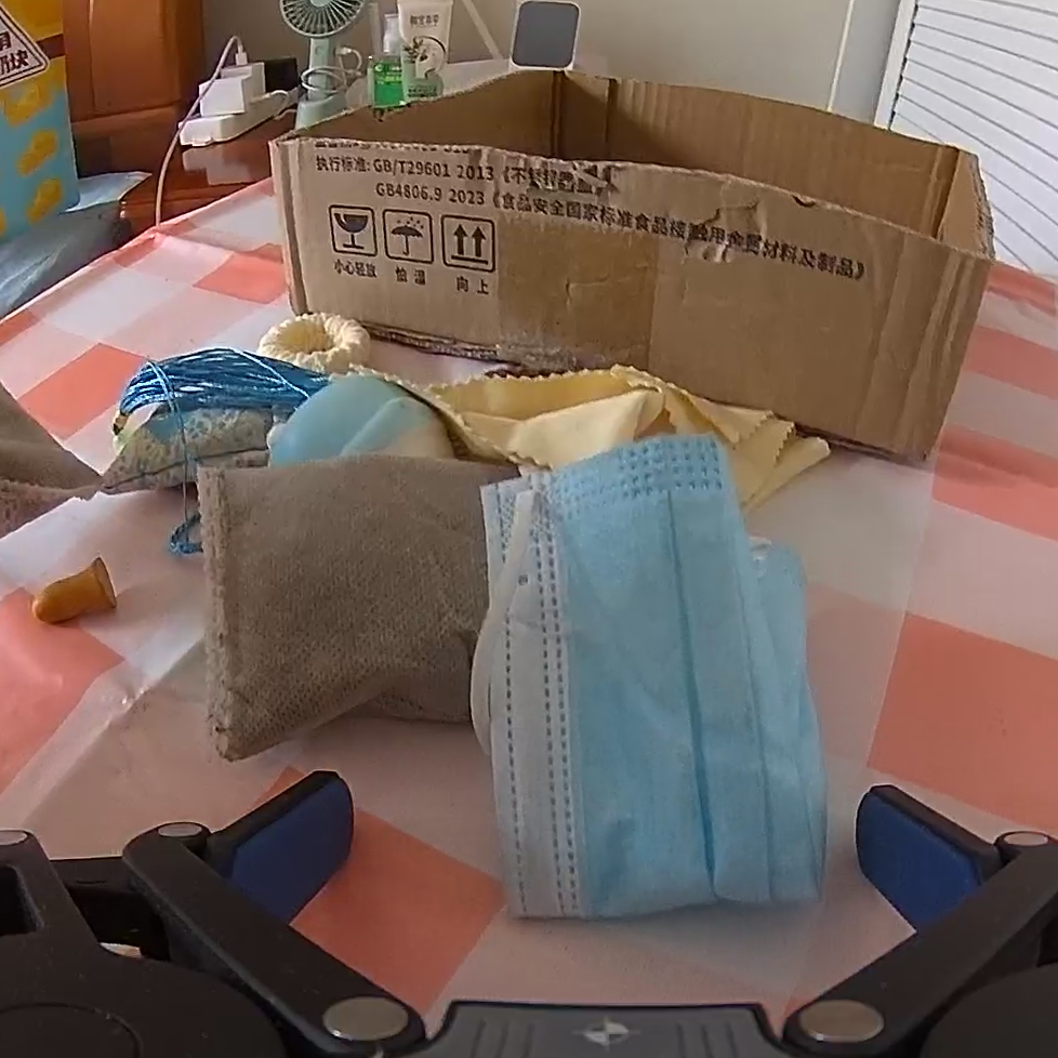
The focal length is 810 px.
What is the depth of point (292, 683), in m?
0.155
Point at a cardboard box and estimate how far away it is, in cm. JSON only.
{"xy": [768, 254], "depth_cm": 22.1}
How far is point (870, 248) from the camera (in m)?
0.208
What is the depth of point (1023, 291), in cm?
39.9
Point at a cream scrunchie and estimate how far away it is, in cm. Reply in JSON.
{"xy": [305, 338], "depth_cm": 27.8}
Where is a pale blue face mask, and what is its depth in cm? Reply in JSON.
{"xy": [642, 699], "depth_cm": 13.8}
